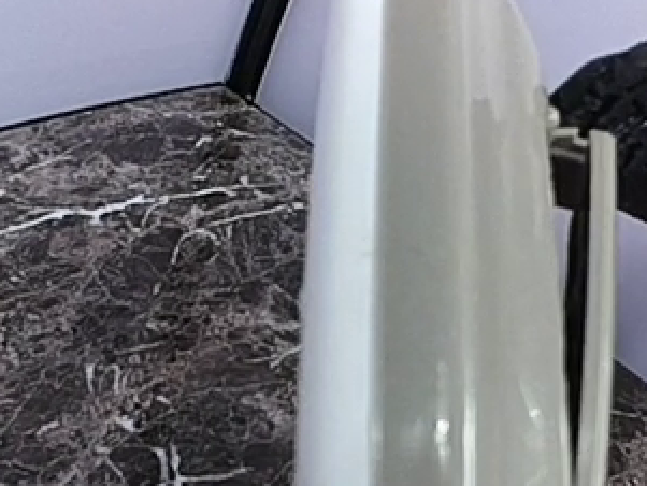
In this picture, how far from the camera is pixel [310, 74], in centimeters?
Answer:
About 86.3 centimeters
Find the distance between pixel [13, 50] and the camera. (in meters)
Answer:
About 0.621 meters
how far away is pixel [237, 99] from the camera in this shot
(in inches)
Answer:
About 32.0 inches
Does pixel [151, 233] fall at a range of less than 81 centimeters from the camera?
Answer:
Yes
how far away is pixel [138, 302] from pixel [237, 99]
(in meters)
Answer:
About 0.373 meters
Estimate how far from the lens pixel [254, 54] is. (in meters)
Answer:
About 0.875 meters
